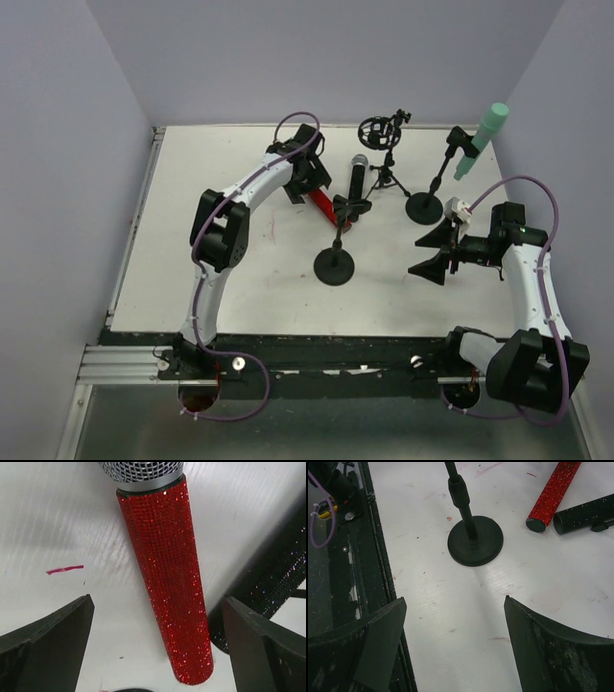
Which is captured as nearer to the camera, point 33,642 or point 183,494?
point 33,642

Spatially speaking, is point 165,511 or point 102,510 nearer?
point 165,511

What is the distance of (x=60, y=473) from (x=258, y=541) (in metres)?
0.162

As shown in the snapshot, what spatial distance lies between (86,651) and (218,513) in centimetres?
15.5

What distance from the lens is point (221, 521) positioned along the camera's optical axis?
0.203 metres

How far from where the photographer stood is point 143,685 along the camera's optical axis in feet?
0.911

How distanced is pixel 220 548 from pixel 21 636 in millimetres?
165

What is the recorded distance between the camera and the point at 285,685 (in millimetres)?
69

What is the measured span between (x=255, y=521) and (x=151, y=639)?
13.7 centimetres

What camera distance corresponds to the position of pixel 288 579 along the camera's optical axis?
8.24 inches

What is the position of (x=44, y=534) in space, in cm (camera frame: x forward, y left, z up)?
(16.8, 6.6, 2.6)

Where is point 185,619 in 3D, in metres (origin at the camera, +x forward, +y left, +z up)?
(0.195, -0.024, -0.031)

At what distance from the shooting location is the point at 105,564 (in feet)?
0.628

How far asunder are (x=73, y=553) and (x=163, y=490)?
0.080 metres

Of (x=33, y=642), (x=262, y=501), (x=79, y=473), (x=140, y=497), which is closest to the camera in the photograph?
(x=33, y=642)

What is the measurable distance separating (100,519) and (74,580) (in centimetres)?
4.8

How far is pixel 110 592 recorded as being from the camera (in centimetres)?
20.5

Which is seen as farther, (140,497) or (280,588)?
(280,588)

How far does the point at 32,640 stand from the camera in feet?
0.294

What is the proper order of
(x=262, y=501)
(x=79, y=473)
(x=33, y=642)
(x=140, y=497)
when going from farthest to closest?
(x=262, y=501) > (x=79, y=473) > (x=140, y=497) > (x=33, y=642)

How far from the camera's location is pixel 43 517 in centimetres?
16.2

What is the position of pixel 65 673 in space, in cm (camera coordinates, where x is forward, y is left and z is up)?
(11.5, 3.7, -4.0)

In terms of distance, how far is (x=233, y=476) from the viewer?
185 mm
